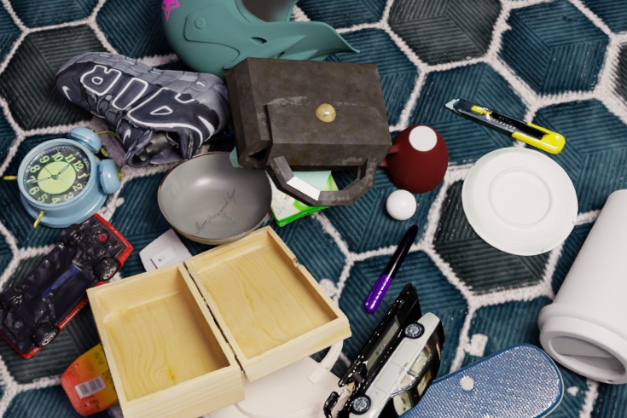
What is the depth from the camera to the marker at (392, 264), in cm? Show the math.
Edges: (415, 224), (366, 312)
Real size across the view ≈ 13.1 cm
Size in the image = √((415 - 366)² + (312 - 224)²) = 101 px
Focal length ≈ 780 px
Distance from the camera = focal length · real size / size in the image = 780 · 13.1 / 101 = 101.2 cm
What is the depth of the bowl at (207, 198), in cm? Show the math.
Edges: (157, 198), (271, 198)
Real size across the view ≈ 14.9 cm
Size in the image = 271 - 157 = 114 px
Distance from the camera = focal length · real size / size in the image = 780 · 14.9 / 114 = 101.9 cm
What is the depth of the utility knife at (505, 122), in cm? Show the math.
Edges: (445, 104), (564, 146)
Real size across the view ≈ 17.9 cm
Size in the image = √((564 - 445)² + (146 - 104)²) = 126 px
Distance from the camera = focal length · real size / size in the image = 780 · 17.9 / 126 = 110.8 cm
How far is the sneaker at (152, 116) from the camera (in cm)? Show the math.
Edges: (55, 81), (228, 119)
Real size across the view ≈ 23.6 cm
Size in the image = √((228 - 55)² + (119 - 81)²) = 177 px
Distance from the camera = focal length · real size / size in the image = 780 · 23.6 / 177 = 104.0 cm
